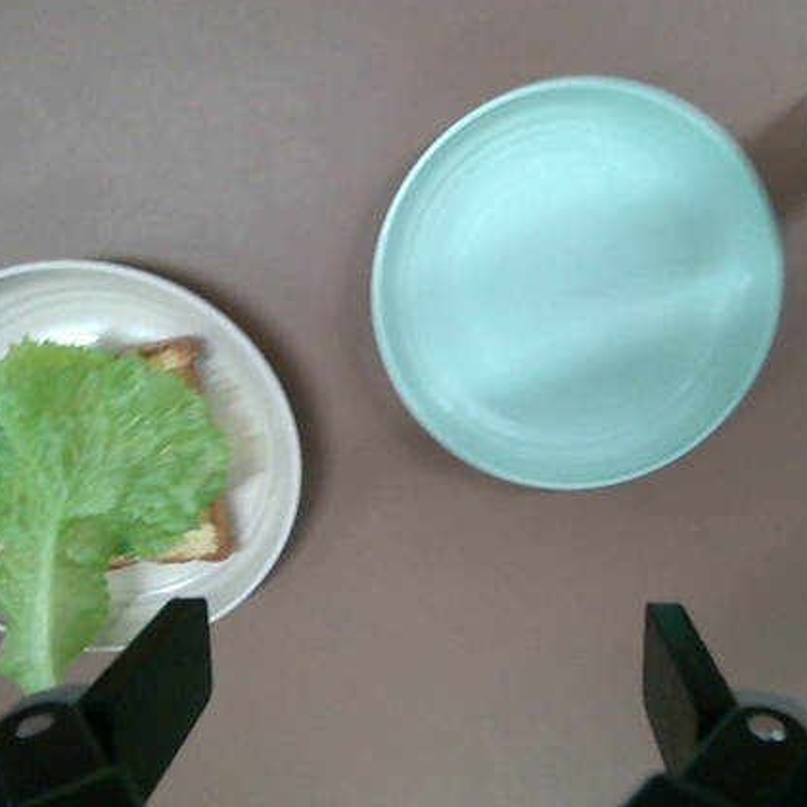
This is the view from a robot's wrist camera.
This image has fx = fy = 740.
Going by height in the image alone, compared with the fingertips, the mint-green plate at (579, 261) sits higher.
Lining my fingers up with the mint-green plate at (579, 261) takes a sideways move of 61 mm right.
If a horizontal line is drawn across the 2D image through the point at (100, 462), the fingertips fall below it.
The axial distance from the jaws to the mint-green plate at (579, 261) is 224 mm.
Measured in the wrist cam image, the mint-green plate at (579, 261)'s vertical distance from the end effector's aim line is 79 mm up.
